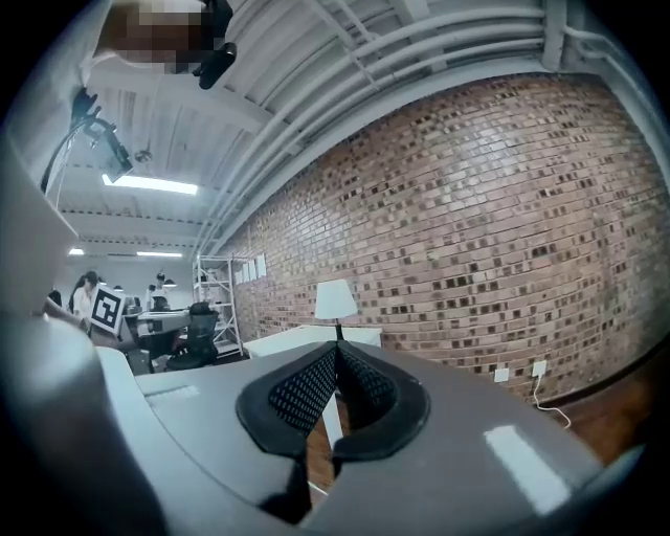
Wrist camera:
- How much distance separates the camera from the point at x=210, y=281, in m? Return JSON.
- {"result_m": 2.447}
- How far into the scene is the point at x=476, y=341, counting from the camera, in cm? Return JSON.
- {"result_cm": 67.1}
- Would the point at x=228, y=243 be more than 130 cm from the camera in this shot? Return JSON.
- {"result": true}
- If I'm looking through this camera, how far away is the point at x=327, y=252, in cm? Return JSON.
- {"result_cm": 133.3}
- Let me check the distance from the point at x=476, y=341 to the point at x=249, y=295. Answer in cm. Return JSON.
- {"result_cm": 265.9}
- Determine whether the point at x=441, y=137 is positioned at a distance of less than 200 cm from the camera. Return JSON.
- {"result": true}
